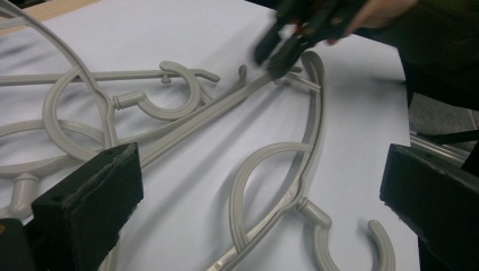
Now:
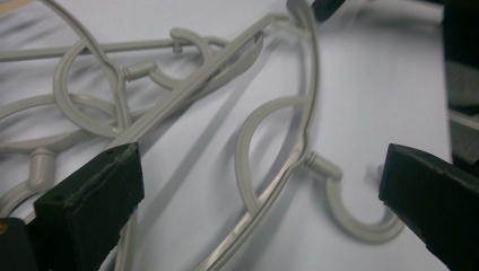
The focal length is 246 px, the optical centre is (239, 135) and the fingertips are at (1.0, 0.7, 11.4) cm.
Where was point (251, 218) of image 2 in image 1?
[236, 253]
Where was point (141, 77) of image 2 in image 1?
[130, 106]
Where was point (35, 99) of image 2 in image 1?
[23, 124]
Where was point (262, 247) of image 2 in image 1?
out of view
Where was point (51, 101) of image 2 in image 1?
[39, 126]
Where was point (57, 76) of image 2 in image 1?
[47, 102]
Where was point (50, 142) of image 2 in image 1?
[35, 168]
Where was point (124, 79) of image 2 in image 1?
[114, 107]
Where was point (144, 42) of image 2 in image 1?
[133, 72]
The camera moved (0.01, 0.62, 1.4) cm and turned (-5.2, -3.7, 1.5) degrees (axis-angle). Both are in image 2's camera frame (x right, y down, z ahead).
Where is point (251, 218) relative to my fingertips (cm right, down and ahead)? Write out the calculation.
In image 1: (236, 253)
Lens distortion: small
Corrected for the turn = (236, 253) rotated by (5.2, 3.7, -1.5) degrees = (254, 227)
Shift in y = 227 - 218 = 9 px, too small to triangulate
Depth by eye ~ 17.5 cm
Right of the camera = (x - centre x) * depth / focal length = (251 - 239) * 17.5 / 246 = 0.9 cm
Down from the camera = (y - centre y) * depth / focal length = (218 - 135) * 17.5 / 246 = 5.9 cm
From the fingertips = (right, down, depth) - fingertips = (0.9, 5.9, 17.5) - (1.0, 0.7, 11.4) = (-0.1, 5.2, 6.1) cm
Would closing now pinch that exact spot? no
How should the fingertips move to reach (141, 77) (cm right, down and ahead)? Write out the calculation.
In image 1: (130, 106)
Lens distortion: small
Corrected for the turn = (130, 106) rotated by (5.2, 3.7, -1.5) degrees = (146, 87)
Shift in y = 87 - 77 = 10 px
Pixels from centre = 87 - 135 = -48 px
Depth = (focal length * move down - pixels from centre * move ahead) / shift = (246 * 0.62 - (-48) * 1.4) / 10 = (152.52 - (-67.2)) / 10 = 219.72 / 10 = 22.0 cm
Right of the camera = (x - centre x) * depth / focal length = (141 - 239) * 22.0 / 246 = -8.8 cm
Down from the camera = (y - centre y) * depth / focal length = (77 - 135) * 22.0 / 246 = -5.2 cm
From the fingertips = (right, down, depth) - fingertips = (-8.8, -5.2, 22.0) - (1.0, 0.7, 11.4) = (-9.8, -5.9, 10.6) cm
Would closing now pinch that exact spot? no
